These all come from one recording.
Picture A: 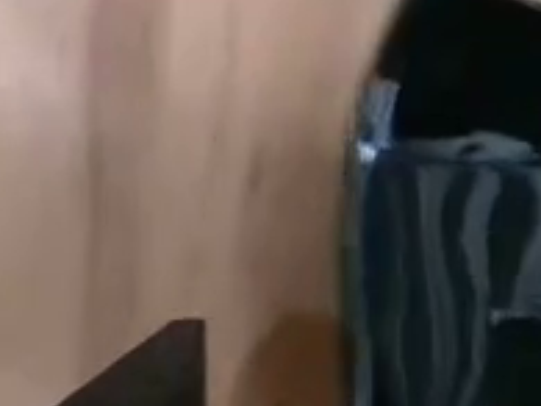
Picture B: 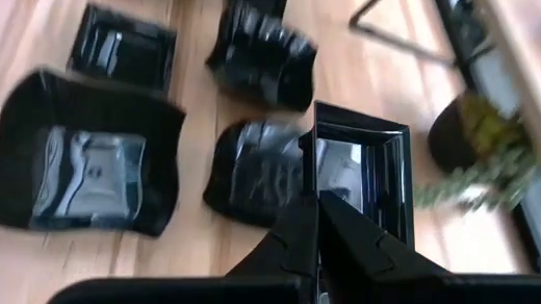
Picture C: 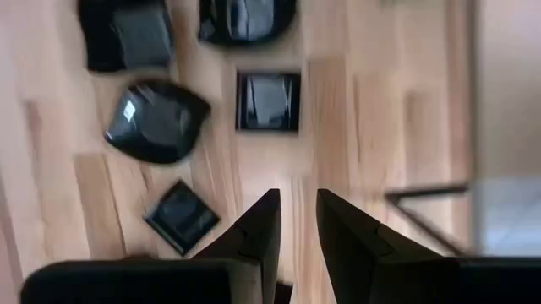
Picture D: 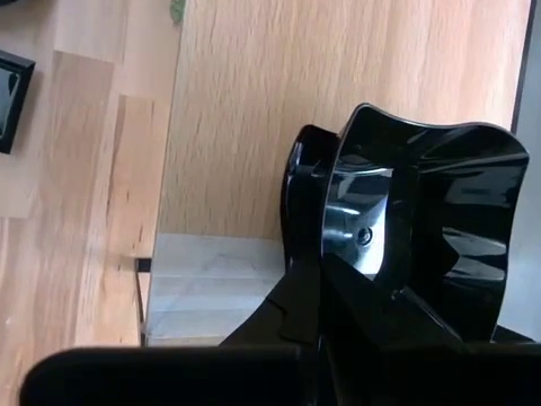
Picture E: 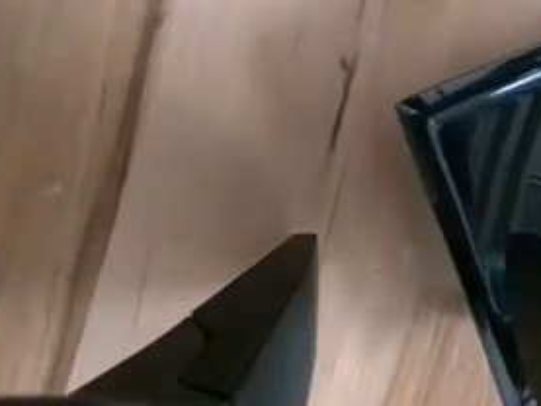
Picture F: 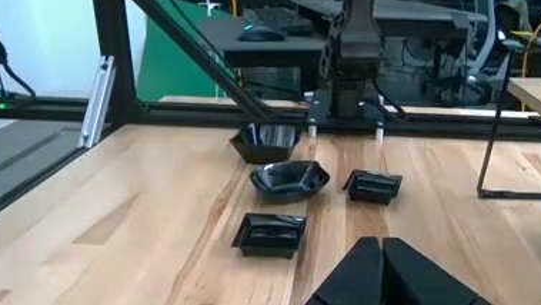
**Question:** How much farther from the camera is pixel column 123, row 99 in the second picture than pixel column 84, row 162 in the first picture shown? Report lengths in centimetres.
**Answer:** 8.6

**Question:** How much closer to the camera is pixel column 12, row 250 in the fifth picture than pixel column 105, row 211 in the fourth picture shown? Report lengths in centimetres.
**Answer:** 17.1

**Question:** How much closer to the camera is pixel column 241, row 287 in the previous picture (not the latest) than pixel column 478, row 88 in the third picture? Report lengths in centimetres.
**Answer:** 17.5

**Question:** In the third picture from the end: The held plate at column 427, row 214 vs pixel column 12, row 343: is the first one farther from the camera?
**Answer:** Nope

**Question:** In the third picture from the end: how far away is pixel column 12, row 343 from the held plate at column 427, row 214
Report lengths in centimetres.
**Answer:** 28.9

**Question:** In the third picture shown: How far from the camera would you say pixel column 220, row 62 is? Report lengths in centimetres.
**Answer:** 27.5

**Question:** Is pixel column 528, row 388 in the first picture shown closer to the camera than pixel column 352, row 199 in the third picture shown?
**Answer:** Yep

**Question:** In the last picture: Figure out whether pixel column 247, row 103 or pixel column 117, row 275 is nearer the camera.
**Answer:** pixel column 117, row 275

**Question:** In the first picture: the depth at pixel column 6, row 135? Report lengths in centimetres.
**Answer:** 12.3

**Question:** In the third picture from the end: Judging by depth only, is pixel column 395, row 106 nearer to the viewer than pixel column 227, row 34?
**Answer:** Nope

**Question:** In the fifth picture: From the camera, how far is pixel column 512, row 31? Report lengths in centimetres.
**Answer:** 11.3

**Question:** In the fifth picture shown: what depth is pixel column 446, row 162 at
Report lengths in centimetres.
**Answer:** 10.9

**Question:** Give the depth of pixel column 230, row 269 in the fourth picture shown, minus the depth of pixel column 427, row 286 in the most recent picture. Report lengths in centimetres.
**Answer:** 9.4

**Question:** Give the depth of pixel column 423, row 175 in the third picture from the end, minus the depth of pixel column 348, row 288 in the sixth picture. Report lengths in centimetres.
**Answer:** 7.1

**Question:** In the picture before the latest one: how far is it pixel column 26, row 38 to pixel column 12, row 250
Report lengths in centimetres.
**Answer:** 3.3

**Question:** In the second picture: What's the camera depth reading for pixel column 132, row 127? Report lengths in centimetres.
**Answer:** 21.6

